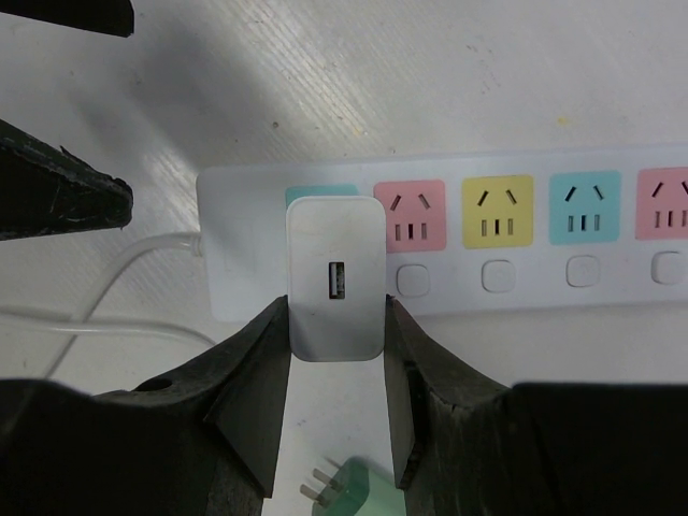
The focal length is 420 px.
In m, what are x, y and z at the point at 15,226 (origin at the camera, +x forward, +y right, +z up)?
(0.099, -0.080, 0.007)

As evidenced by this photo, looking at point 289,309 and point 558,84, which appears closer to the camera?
point 289,309

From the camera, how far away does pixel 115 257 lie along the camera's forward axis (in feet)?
0.775

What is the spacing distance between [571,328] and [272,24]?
23.4 centimetres

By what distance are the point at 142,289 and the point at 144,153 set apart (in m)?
0.076

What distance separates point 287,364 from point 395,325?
0.134 feet

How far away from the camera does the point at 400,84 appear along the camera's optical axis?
0.222m

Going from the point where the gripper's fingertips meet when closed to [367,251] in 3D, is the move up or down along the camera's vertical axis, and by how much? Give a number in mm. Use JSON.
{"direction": "up", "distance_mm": 20}

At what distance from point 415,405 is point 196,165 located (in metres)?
0.198

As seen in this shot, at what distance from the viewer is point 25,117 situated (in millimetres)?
225

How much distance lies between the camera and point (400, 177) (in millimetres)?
200

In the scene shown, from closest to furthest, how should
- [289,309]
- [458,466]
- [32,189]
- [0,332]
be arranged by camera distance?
[458,466], [32,189], [289,309], [0,332]

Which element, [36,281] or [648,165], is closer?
[648,165]

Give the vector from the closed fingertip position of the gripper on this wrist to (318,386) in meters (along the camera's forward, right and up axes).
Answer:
(0.098, -0.015, -0.058)

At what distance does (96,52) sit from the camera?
220 millimetres

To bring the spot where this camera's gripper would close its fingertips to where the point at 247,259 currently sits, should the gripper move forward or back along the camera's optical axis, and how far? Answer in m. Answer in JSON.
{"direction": "forward", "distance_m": 0.057}

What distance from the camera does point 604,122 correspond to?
224 millimetres

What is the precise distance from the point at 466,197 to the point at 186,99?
0.154m

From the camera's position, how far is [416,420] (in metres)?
0.071

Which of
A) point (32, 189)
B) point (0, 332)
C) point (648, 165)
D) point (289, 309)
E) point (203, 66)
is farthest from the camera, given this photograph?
point (0, 332)

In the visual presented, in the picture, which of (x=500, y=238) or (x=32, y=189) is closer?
(x=32, y=189)

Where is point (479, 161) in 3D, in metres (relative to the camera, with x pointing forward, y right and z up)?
(0.199, 0.060, 0.044)

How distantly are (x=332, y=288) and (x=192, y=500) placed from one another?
0.257 feet

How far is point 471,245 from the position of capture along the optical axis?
205 millimetres

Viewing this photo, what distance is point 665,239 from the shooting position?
20.3 centimetres

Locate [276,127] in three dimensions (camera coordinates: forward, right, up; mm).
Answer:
(225, -41, 69)

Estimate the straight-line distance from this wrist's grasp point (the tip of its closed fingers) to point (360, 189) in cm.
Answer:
7.2
